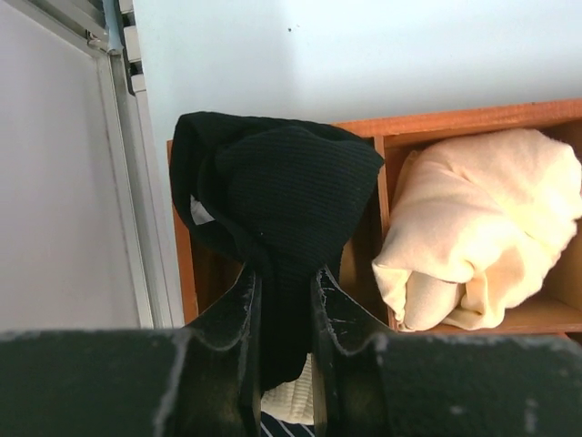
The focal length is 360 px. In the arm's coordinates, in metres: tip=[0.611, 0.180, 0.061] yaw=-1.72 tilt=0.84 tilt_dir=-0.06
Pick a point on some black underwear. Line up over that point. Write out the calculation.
Black underwear: pixel (282, 191)
Going straight down, the gripper lands at: (289, 263)
Gap right in the picture ≈ 0.001 m
Gap up in the picture ≈ 0.029 m
Picture right, in the arm's axes = (cos(yaw), sin(yaw)) = (cos(-1.72), sin(-1.72)) = (-0.149, -0.989)
Picture up, in the arm's axes = (-sin(yaw), cos(yaw)) = (0.989, -0.149)
Move = gap right × picture right + gap up × picture up = 0.001 × (-0.149, -0.989) + 0.029 × (0.989, -0.149) = (0.029, -0.005) m
Target = tip + move = (0.611, 0.180) + (0.029, -0.005) = (0.640, 0.175) m
Distance to move = √(0.029² + (-0.005)²) = 0.029 m
Lined up to begin with (within 0.02 m)? 0.029 ≥ 0.02, so no
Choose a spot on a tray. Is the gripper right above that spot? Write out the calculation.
Tray: pixel (455, 120)
Going straight down, the gripper lands at: (289, 263)
Gap right in the picture ≈ 0.065 m
Gap up in the picture ≈ 0.057 m
Picture right, in the arm's axes = (cos(yaw), sin(yaw)) = (cos(-1.72), sin(-1.72)) = (-0.149, -0.989)
Picture up, in the arm's axes = (-sin(yaw), cos(yaw)) = (0.989, -0.149)
Move = gap right × picture right + gap up × picture up = 0.065 × (-0.149, -0.989) + 0.057 × (0.989, -0.149) = (0.047, -0.073) m
Target = tip + move = (0.611, 0.180) + (0.047, -0.073) = (0.658, 0.107) m
Distance to move = √(0.047² + (-0.073)²) = 0.087 m
Lined up (within 0.02 m)? 0.087 ≥ 0.02, so no
